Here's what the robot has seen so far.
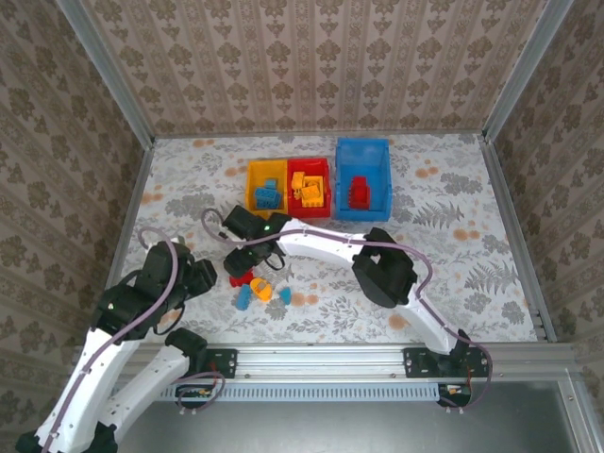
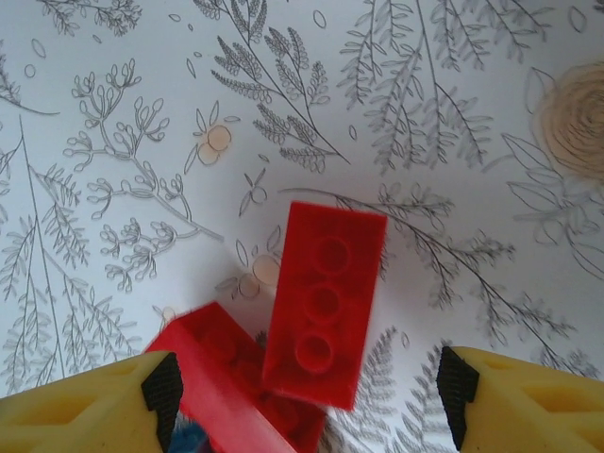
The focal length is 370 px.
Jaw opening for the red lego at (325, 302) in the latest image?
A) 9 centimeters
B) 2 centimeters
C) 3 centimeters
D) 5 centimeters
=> C) 3 centimeters
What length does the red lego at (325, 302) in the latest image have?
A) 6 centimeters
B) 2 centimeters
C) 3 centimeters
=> A) 6 centimeters
